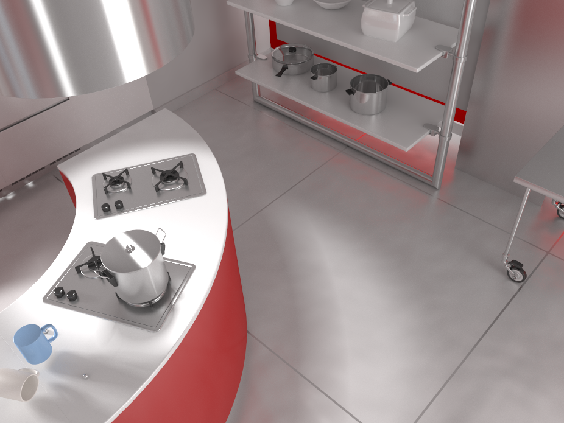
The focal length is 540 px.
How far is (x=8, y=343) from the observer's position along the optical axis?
174 cm

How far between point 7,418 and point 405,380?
1.69m

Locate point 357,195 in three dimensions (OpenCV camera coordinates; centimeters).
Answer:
(49, -10, 349)

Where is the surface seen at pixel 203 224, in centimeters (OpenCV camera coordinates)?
(-31, 5, 209)

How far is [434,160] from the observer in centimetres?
370

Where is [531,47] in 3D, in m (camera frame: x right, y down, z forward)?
(1.31, -0.87, 2.84)

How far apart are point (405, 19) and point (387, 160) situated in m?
0.98

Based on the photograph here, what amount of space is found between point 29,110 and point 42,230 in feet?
2.56

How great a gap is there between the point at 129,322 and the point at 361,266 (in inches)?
62.8

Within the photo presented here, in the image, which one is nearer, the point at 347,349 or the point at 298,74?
the point at 347,349

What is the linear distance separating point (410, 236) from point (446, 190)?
498 millimetres

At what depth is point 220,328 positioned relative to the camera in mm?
2054

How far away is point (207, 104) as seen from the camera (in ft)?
14.4

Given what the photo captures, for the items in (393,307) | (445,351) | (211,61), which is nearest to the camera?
(445,351)

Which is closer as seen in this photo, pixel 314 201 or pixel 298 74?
pixel 314 201

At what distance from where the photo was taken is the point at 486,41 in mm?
3000

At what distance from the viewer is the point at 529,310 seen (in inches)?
109

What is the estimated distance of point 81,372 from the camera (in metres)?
1.65

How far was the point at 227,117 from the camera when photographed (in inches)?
167

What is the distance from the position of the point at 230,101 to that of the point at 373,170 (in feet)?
4.66

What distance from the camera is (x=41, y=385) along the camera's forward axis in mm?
1621

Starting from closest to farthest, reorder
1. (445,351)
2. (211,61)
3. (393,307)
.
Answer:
(445,351)
(393,307)
(211,61)

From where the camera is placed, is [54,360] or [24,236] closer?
[54,360]
